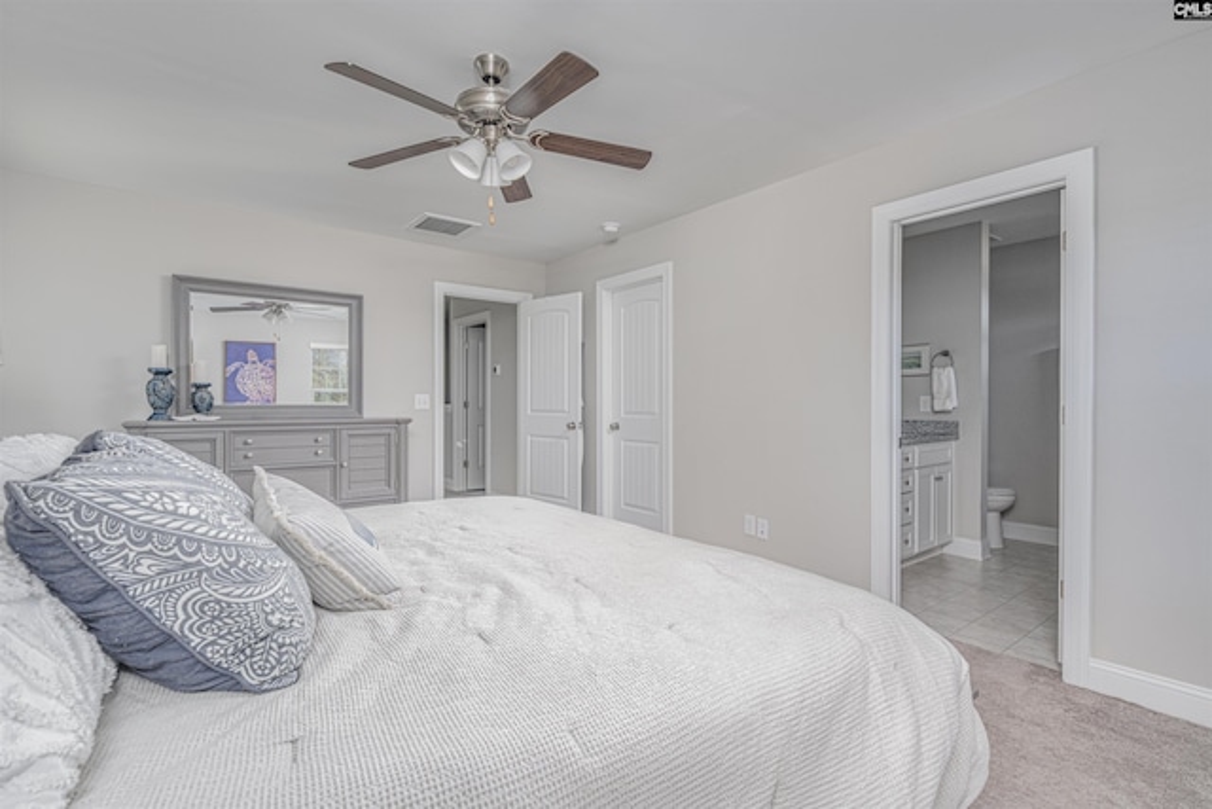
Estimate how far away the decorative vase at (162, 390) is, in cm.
347.1
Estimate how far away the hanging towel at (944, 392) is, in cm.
452.7
